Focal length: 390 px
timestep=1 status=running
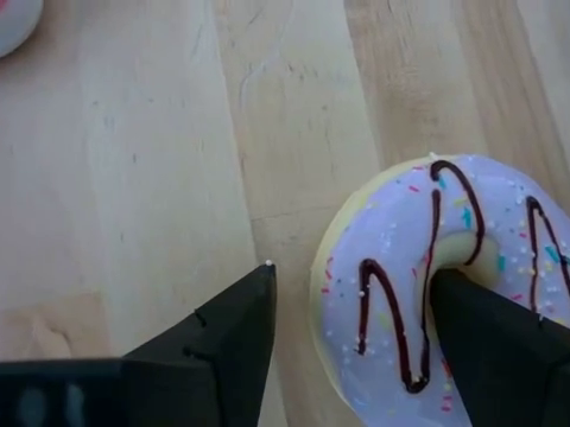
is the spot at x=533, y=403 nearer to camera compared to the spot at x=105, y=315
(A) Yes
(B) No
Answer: A
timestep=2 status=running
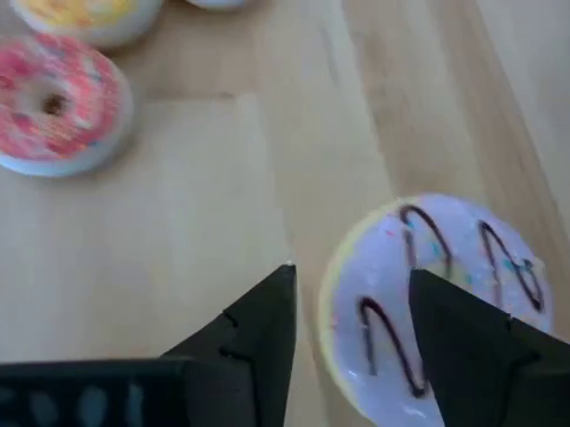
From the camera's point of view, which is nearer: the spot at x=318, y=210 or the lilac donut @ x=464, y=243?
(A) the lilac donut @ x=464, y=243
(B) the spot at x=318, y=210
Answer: A
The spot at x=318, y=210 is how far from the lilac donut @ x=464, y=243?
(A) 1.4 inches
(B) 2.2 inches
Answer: B
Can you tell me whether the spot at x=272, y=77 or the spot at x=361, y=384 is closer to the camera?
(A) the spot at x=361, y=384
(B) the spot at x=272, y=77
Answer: A
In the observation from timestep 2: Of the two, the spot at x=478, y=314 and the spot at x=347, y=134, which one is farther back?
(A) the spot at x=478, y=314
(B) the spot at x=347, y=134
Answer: B
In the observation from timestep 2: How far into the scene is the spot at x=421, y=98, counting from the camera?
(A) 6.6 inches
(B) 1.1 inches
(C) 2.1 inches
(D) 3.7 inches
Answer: A
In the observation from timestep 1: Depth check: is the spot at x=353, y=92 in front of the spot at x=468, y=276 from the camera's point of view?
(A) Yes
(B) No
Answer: B
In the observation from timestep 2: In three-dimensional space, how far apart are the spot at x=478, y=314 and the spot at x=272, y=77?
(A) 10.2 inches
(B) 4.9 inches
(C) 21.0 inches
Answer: B
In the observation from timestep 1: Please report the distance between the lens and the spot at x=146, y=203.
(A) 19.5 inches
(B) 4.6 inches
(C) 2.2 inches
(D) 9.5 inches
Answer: B
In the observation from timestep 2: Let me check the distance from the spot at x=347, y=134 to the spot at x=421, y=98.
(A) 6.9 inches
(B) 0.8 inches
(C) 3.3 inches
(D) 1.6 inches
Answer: D
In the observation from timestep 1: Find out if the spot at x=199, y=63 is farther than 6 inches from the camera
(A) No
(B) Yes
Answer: A
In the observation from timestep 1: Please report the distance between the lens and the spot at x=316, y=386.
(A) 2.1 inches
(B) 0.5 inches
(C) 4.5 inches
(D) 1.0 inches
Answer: C
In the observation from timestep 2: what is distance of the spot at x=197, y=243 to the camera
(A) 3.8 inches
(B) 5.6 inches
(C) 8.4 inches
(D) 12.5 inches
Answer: B
